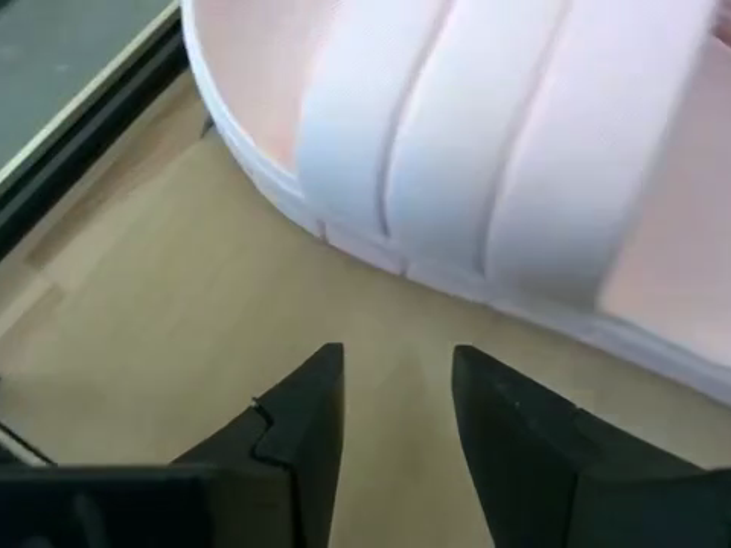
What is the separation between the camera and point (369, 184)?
0.099m

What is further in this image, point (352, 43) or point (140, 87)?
point (140, 87)

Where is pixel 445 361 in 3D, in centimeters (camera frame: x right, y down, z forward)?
(2.6, 2.9, 16.3)

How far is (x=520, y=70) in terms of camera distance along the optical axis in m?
0.085

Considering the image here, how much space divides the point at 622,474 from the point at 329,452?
0.044 m

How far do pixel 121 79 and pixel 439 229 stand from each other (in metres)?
0.288

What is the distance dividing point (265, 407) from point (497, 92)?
65mm

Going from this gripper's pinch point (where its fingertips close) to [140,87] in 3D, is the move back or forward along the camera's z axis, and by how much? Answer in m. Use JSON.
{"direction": "forward", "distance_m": 0.196}

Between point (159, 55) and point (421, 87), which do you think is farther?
point (159, 55)

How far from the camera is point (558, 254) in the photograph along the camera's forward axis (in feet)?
0.299

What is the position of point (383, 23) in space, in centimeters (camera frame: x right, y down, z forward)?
(0.3, -4.7, 9.2)

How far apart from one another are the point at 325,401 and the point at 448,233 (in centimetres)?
4.3

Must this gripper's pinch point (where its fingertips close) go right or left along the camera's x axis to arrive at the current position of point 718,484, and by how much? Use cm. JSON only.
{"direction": "right", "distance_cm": 2.0}

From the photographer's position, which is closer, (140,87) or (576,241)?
(576,241)

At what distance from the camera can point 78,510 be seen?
0.114 feet

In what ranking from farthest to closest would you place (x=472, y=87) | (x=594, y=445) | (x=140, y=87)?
(x=140, y=87) → (x=472, y=87) → (x=594, y=445)

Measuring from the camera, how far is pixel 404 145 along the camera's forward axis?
0.297 feet

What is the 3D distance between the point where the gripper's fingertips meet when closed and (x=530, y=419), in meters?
0.042

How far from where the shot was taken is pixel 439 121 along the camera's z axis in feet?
0.289

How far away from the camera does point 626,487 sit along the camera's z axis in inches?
1.92

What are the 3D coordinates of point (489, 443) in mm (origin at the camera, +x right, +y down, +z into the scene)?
(21, 29, 83)

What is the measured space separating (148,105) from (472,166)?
11.57 inches

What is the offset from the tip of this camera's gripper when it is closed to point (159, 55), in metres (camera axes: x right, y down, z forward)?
(-0.139, -0.160, 0.201)

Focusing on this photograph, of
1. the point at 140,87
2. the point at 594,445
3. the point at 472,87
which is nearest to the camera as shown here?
the point at 594,445

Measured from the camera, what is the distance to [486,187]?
0.089m

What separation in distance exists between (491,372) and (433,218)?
0.103 feet

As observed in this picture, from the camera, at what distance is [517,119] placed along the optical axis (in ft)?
0.279
